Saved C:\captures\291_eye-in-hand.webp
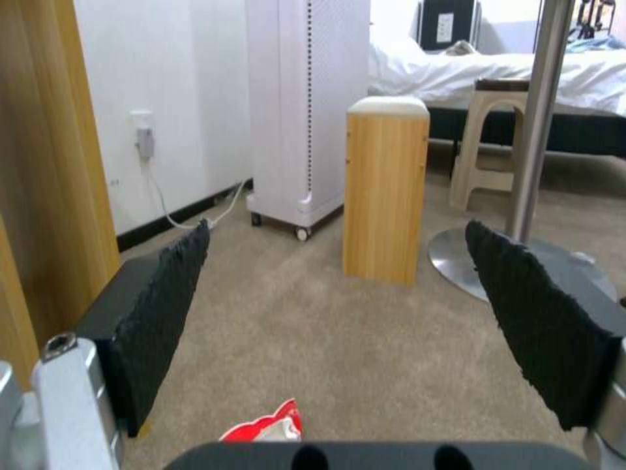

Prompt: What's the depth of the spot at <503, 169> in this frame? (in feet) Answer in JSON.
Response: {"value_ft": 5.2}

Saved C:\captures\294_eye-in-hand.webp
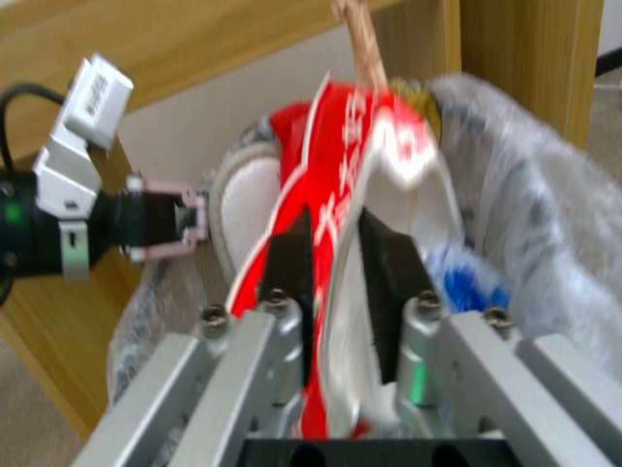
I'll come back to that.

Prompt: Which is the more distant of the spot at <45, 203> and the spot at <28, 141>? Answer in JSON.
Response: {"value": "spot at <28, 141>"}

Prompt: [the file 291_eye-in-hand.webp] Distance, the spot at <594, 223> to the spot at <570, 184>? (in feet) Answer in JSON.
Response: {"value_ft": 2.0}

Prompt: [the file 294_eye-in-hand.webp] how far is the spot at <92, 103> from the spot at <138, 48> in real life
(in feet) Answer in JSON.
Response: {"value_ft": 0.5}

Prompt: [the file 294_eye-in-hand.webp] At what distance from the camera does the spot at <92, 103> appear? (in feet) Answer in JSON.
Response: {"value_ft": 0.6}

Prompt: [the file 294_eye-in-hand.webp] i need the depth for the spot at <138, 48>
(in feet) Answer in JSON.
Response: {"value_ft": 0.9}

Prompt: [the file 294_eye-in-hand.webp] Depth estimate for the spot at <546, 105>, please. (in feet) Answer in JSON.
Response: {"value_ft": 1.1}

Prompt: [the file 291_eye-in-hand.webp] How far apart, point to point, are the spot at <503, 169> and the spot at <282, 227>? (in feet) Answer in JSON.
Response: {"value_ft": 3.7}

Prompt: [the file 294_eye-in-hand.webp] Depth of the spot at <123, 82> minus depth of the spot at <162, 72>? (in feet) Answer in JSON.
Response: {"value_ft": -0.4}

